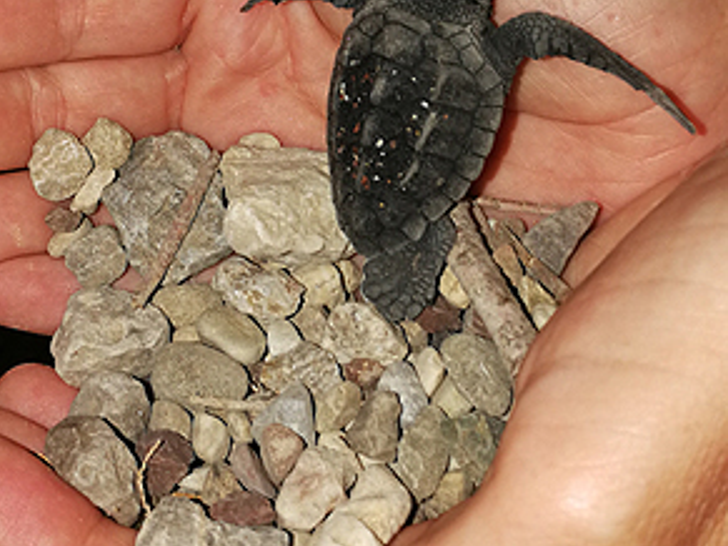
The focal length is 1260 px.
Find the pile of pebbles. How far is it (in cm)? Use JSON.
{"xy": [266, 366], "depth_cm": 19.9}
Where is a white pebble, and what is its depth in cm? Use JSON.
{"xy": [308, 492], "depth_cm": 18.1}
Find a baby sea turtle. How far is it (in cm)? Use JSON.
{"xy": [429, 76], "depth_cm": 19.2}
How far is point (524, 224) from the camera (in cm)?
21.8
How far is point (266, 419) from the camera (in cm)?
19.3
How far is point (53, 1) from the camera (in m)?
0.217
